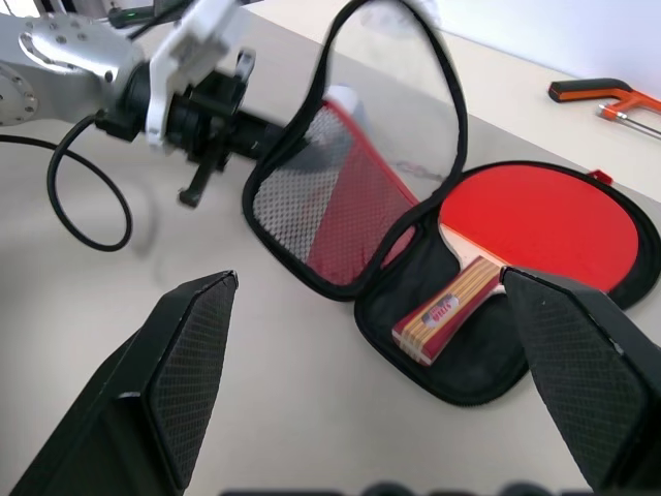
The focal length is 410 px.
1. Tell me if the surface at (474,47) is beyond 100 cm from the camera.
no
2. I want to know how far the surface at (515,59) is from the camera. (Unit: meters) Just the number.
0.598
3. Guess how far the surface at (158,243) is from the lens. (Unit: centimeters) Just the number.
33.7
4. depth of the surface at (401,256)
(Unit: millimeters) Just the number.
316
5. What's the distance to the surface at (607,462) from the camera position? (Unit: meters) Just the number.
0.066
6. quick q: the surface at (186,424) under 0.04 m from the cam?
no
